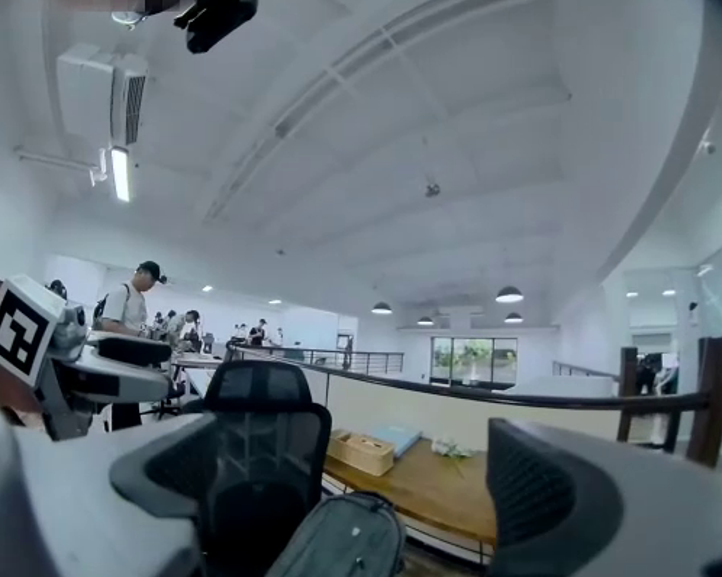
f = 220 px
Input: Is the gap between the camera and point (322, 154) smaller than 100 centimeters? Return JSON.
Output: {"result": false}
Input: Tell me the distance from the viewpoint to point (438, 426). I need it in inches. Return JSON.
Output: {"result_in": 41.0}
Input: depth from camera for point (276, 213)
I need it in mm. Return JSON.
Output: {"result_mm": 4087}
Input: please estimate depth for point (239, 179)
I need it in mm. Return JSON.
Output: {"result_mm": 2754}
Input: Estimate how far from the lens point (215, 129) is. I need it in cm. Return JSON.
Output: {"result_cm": 201.3}
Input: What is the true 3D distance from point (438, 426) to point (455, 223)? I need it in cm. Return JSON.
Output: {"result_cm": 392.4}
